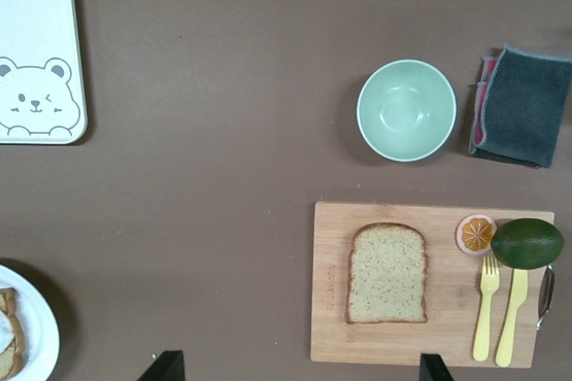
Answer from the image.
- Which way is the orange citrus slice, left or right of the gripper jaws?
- right
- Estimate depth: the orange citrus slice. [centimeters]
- roughly 54.6 cm
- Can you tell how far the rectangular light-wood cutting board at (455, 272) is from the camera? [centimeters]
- roughly 56.2 cm
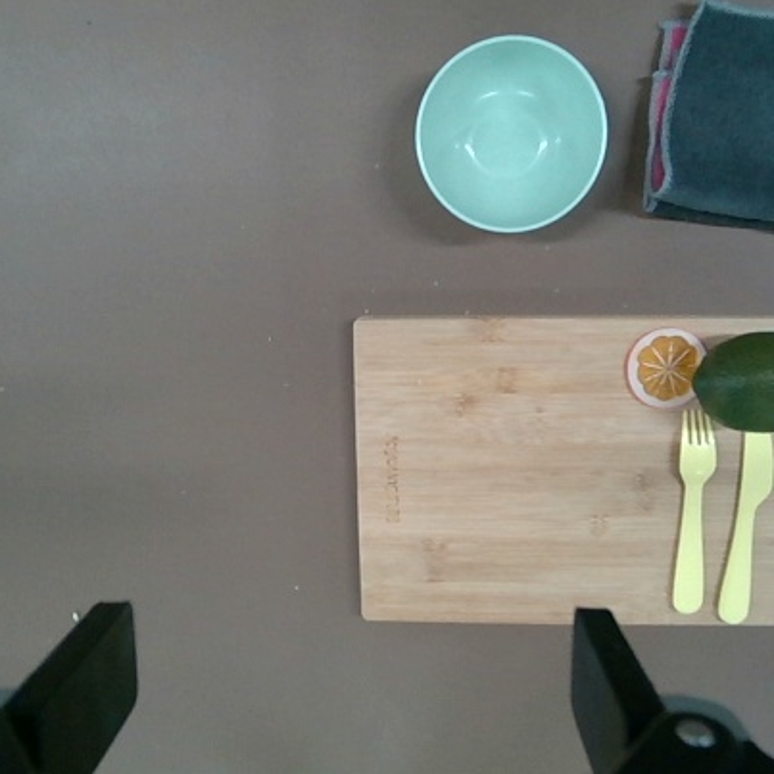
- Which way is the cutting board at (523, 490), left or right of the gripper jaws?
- right
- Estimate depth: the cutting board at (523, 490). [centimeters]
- roughly 55.3 cm
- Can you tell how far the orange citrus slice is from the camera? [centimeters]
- roughly 52.3 cm
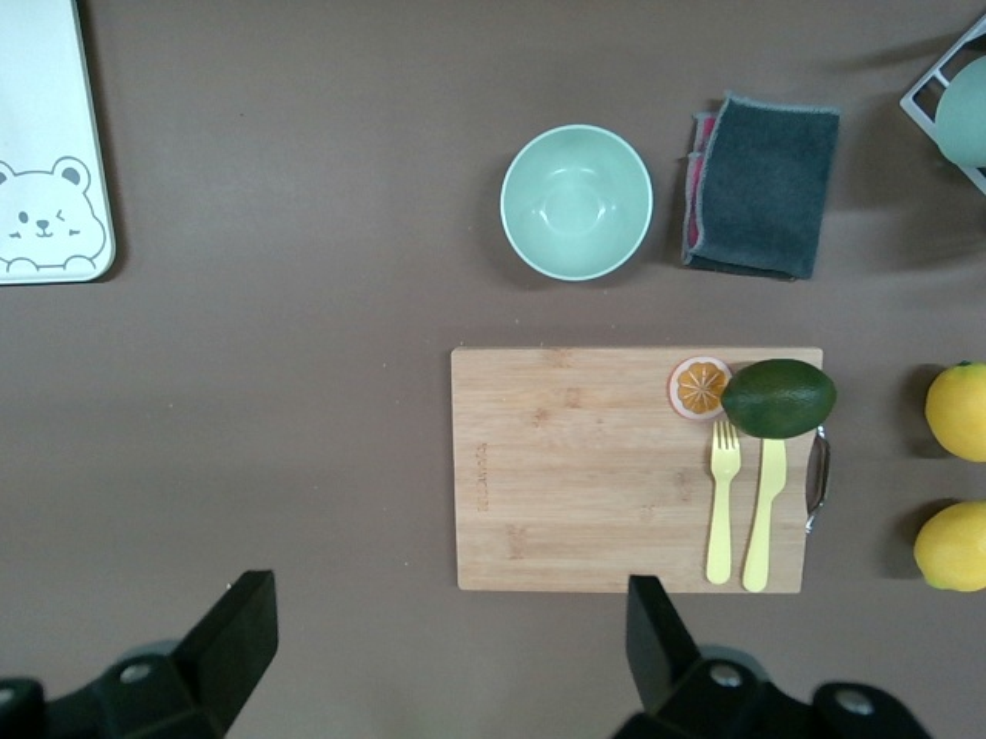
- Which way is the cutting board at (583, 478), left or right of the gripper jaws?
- right
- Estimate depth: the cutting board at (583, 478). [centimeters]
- roughly 55.5 cm
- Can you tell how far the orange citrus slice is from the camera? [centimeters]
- roughly 52.8 cm
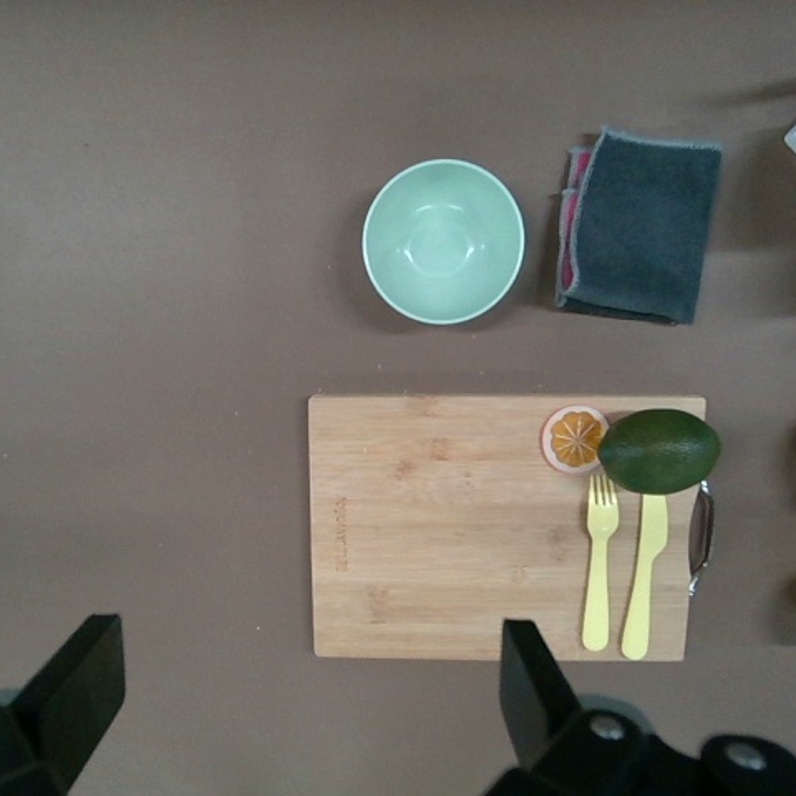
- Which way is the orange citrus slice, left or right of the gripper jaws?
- right
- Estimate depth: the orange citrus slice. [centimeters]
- roughly 53.0 cm
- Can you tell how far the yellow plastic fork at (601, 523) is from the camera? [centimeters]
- roughly 53.7 cm
